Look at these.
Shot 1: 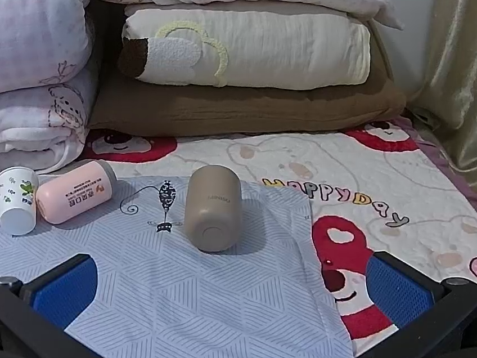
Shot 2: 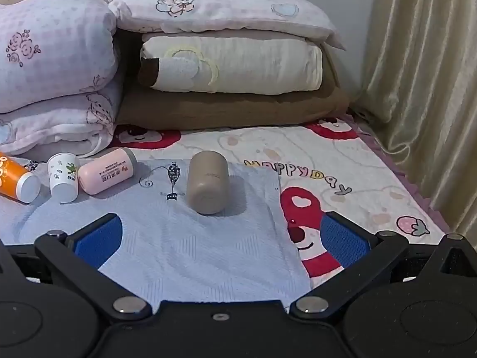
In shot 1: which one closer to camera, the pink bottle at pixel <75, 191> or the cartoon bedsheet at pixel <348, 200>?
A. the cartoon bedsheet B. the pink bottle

B

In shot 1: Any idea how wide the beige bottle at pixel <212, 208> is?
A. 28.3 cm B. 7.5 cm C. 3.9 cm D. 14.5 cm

B

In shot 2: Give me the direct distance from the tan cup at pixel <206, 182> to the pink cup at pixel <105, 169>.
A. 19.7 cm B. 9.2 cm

A

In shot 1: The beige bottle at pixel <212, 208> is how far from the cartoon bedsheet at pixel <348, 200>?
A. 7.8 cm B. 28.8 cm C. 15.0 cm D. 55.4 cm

B

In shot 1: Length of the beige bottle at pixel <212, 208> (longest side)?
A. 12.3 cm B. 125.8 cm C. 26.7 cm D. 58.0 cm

A

